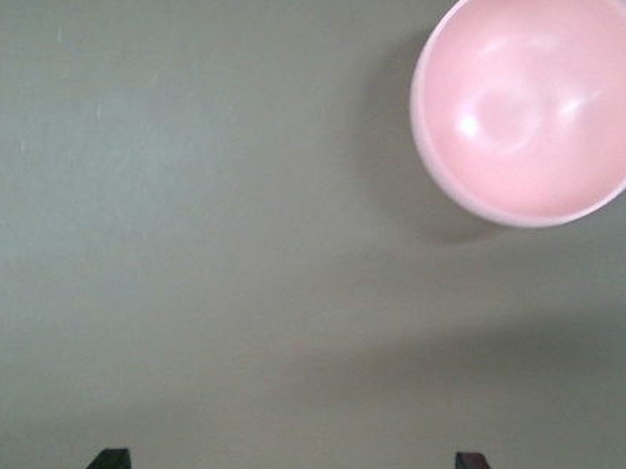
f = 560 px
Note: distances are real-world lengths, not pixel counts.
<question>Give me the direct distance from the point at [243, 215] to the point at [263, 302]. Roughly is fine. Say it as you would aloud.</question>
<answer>Six centimetres.</answer>
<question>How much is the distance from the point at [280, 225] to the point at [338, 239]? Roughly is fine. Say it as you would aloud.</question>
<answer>Four centimetres.</answer>
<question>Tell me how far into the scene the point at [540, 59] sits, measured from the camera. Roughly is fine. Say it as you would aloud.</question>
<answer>Thirty-three centimetres.</answer>
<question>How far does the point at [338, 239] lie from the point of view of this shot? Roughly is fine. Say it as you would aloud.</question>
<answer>Thirty-six centimetres.</answer>
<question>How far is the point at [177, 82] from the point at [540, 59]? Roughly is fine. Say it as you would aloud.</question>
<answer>Twenty-three centimetres.</answer>
